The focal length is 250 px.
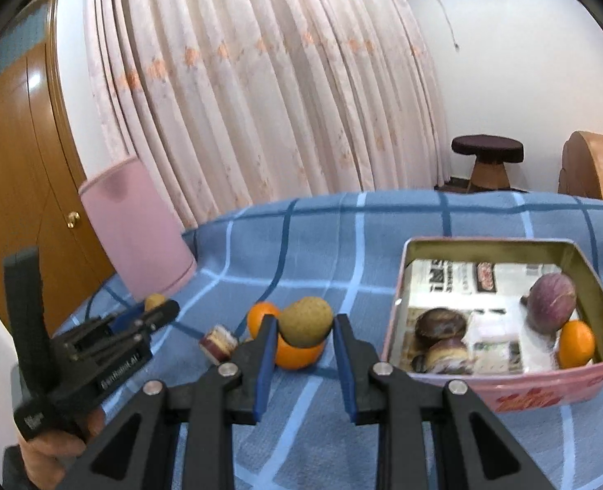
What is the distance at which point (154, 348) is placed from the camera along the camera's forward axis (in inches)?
9.99

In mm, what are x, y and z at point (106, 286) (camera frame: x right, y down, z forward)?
(-420, 83, 416)

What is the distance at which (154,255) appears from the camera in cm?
33.8

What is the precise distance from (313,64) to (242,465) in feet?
4.648

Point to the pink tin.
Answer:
[512, 382]

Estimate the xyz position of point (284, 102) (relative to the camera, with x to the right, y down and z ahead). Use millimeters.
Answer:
(-82, -672, 1050)

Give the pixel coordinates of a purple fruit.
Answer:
(553, 308)

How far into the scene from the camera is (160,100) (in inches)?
29.93

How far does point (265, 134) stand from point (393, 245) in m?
1.015

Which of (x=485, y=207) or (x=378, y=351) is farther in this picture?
(x=485, y=207)

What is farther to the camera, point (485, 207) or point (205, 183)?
point (205, 183)

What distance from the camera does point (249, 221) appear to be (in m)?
0.380

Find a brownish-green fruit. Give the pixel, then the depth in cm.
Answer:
(305,321), 10.6 cm

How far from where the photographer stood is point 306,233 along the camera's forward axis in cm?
32.9

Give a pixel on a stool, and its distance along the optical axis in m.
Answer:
[487,159], 1.399 m

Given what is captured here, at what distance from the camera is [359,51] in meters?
1.211

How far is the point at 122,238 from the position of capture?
30.5cm

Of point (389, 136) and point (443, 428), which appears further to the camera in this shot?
point (389, 136)

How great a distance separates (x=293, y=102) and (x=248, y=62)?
0.307m

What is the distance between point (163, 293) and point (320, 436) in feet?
1.059

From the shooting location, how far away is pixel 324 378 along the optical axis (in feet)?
0.579
